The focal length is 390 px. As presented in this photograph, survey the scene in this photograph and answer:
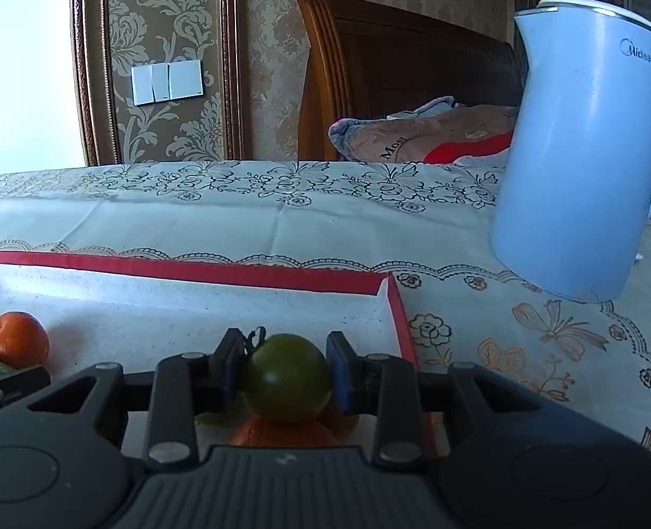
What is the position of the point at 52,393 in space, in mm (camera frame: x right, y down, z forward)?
(-57, 29, 66)

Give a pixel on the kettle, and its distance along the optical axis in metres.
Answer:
[582, 157], 0.241 metres

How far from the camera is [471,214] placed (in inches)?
15.67

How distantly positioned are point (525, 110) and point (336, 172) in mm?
263

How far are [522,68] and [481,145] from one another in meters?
1.725

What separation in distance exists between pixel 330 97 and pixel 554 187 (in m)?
0.884

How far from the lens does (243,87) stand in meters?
0.971

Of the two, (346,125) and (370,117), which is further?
(370,117)

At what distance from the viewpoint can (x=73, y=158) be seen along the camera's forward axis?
0.709m

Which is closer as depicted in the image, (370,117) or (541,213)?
(541,213)

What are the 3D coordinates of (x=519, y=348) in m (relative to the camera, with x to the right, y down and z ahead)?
(0.124, 0.054, 0.225)

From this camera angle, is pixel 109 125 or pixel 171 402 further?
pixel 109 125

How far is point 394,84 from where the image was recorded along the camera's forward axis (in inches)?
48.01

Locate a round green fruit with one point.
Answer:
(285, 378)

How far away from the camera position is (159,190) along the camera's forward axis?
0.425 metres

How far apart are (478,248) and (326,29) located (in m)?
0.919

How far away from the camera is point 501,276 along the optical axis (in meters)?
0.297

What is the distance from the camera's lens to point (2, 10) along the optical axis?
465 mm

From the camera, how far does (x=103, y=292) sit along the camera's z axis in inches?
9.28
